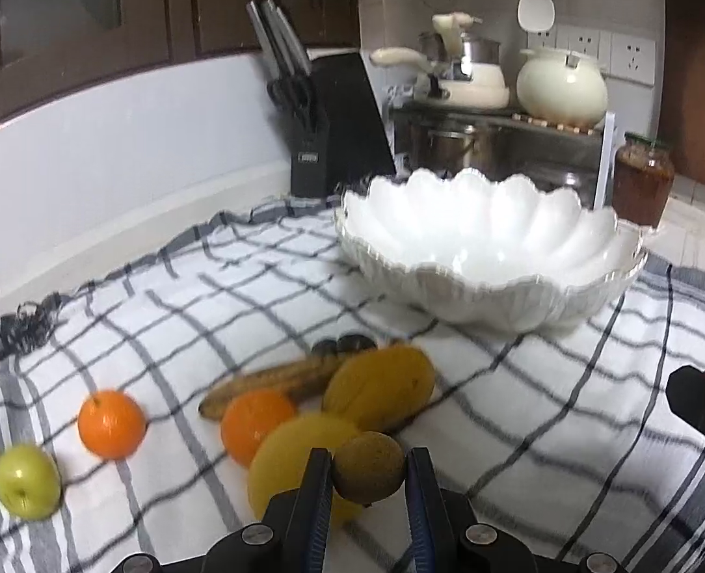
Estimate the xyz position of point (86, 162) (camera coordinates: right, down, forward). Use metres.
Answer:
(-0.346, -0.179, 0.428)

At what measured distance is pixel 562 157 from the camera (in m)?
0.688

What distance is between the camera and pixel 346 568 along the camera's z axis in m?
0.151

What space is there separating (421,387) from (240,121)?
20.60 inches

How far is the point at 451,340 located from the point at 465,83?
1.685ft

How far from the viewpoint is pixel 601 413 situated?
0.708 feet

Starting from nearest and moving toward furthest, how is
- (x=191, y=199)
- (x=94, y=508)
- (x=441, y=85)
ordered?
(x=94, y=508) < (x=191, y=199) < (x=441, y=85)

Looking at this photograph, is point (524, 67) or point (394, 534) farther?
point (524, 67)

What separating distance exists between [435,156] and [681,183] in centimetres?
47.0

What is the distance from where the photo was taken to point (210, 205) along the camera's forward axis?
0.567m

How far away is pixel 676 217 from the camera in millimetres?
555

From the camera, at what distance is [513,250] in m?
0.420

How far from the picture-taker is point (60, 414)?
9.72 inches

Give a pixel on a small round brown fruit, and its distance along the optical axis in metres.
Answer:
[370, 476], 0.104 metres

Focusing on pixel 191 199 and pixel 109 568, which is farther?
pixel 191 199

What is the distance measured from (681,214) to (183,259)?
2.655 ft

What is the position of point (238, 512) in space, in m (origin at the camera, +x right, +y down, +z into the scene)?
(-0.062, 0.116, 0.179)

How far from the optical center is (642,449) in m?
0.188
